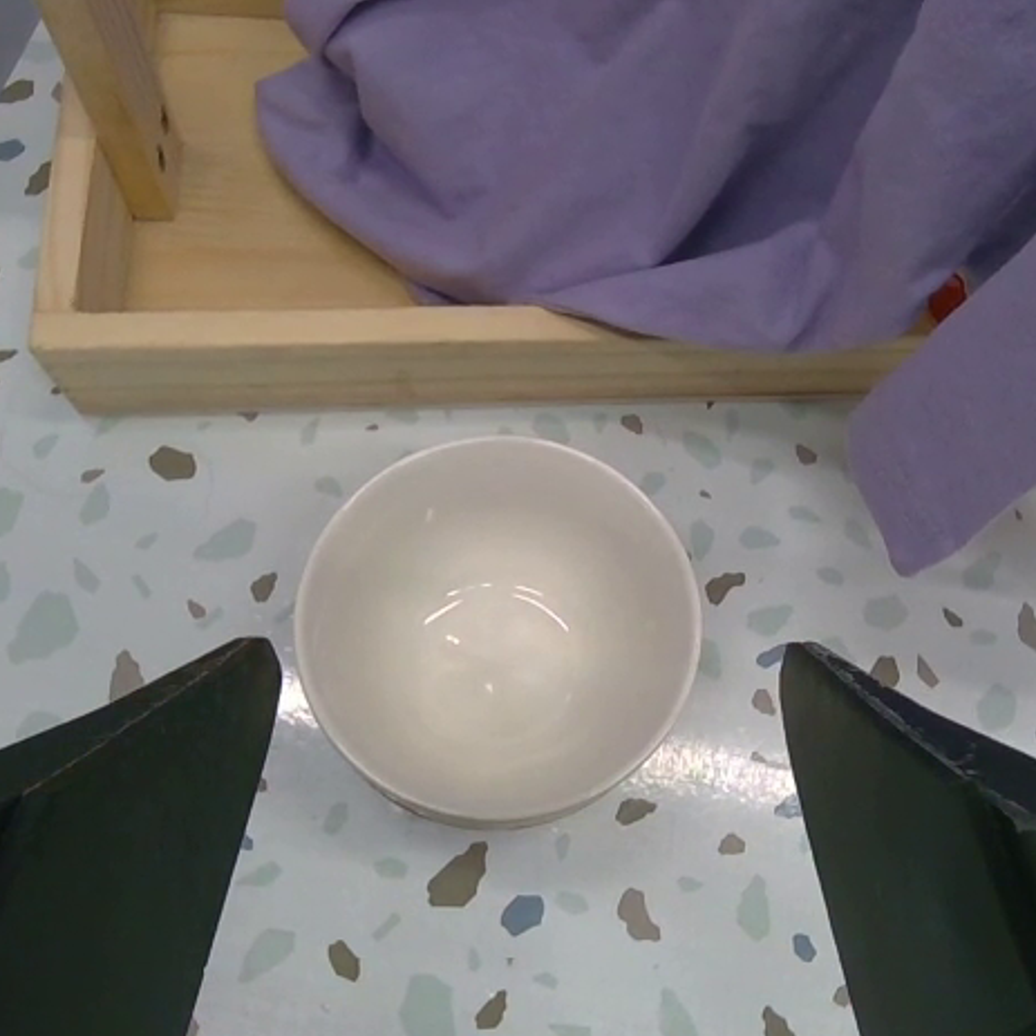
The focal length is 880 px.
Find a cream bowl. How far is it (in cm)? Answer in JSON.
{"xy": [497, 623], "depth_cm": 30.3}
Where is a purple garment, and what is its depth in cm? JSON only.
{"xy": [741, 155], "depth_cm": 29.4}
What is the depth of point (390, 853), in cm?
30.4
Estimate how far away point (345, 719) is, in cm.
24.3
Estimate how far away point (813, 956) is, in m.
0.310
